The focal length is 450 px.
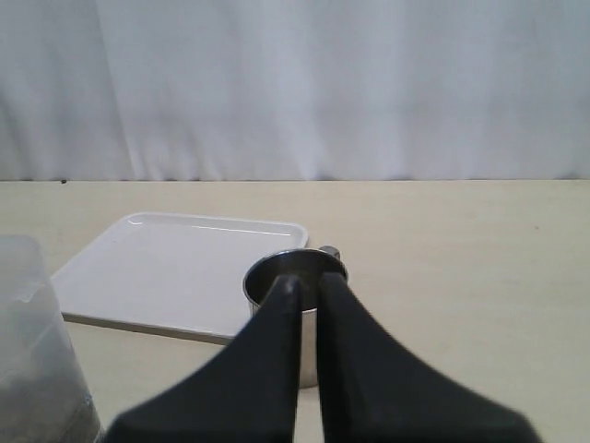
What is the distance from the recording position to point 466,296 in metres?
0.447

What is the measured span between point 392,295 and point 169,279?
243 mm

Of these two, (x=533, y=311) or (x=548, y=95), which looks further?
(x=548, y=95)

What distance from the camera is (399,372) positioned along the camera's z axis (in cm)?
7.1

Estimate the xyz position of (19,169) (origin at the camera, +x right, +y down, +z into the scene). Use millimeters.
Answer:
(-481, -61, 804)

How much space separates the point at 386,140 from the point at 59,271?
1.523 ft

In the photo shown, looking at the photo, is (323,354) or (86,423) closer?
(323,354)

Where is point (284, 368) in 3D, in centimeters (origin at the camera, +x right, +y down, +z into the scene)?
(-0.2, 2.6, 7.1)

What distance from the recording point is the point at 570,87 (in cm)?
59.8

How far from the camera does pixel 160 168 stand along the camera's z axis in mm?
761

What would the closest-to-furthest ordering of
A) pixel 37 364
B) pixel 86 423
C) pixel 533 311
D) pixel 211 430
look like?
pixel 211 430
pixel 37 364
pixel 86 423
pixel 533 311

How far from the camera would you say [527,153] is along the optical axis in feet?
2.141

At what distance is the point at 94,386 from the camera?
1.242 ft

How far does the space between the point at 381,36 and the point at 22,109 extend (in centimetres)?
57.5

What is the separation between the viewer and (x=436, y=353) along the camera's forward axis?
0.383 metres

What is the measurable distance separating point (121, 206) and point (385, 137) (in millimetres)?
408

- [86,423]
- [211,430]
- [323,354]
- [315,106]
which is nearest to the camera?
[211,430]

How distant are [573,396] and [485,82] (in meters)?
0.410

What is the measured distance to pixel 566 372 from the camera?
1.177ft

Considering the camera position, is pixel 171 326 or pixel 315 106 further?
pixel 315 106

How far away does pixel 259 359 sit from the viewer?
0.075 metres

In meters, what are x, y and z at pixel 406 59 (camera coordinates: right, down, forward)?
(0.149, -0.193, 0.610)

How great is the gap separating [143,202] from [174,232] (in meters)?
0.121
